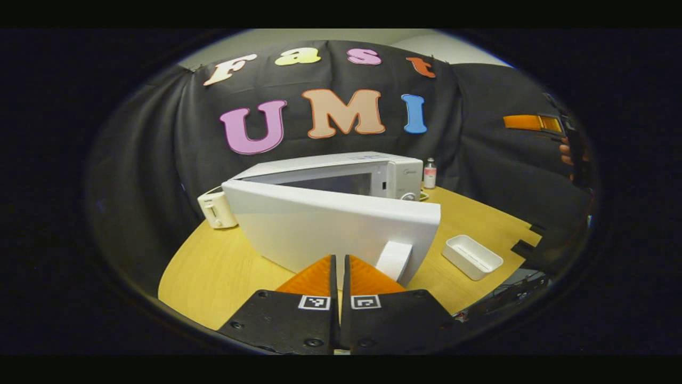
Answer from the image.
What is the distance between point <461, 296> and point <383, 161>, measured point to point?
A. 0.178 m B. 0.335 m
B.
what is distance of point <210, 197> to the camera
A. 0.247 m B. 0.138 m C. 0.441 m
C.
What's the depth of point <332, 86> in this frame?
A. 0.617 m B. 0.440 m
A.
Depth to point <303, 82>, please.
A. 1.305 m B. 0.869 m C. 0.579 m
C.
